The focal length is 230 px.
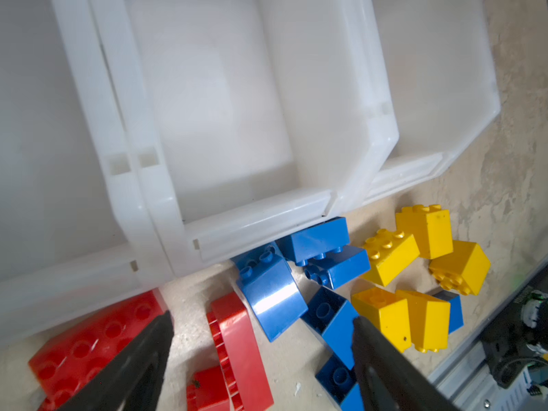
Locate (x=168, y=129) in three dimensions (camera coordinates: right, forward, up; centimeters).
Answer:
(-7.3, 15.4, 4.9)

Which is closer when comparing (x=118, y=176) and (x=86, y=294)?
(x=118, y=176)

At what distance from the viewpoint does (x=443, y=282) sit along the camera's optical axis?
0.258 meters

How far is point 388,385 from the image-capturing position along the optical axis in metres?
0.072

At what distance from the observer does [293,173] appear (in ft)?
0.626

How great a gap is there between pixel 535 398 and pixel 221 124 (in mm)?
518

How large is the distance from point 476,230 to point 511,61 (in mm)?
238

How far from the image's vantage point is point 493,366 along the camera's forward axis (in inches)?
11.44

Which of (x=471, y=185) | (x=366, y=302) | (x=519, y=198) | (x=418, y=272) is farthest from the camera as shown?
(x=519, y=198)

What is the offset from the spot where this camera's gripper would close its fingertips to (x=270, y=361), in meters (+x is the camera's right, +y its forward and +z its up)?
(0.002, 0.091, -0.067)

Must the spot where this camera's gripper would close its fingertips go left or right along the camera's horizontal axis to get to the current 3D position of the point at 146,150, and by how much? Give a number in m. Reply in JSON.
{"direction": "left", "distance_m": 0.041}

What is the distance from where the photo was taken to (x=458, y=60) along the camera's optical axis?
0.187 meters

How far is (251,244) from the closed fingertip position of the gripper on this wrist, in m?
0.053

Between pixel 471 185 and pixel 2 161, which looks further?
pixel 471 185

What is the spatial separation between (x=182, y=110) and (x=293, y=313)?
0.150 metres

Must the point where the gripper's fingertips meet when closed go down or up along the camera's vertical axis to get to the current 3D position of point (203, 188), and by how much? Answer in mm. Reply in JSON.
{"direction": "up", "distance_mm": 60}

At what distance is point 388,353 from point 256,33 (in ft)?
0.691

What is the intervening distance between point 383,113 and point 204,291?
15.9 cm

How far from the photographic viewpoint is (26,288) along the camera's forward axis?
0.313 feet

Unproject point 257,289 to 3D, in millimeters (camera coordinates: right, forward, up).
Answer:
(-11, 146, -49)

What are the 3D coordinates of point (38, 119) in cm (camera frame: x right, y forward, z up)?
(-13.9, 12.7, 4.7)

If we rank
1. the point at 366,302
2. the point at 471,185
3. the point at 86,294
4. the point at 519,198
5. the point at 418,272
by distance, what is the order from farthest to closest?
the point at 519,198 → the point at 471,185 → the point at 418,272 → the point at 366,302 → the point at 86,294

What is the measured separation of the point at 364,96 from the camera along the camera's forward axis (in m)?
0.127

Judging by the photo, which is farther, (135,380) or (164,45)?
(164,45)

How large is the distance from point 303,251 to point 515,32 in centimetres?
45.4

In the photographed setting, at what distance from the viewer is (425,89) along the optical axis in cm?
21.2

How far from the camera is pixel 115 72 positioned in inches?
3.10
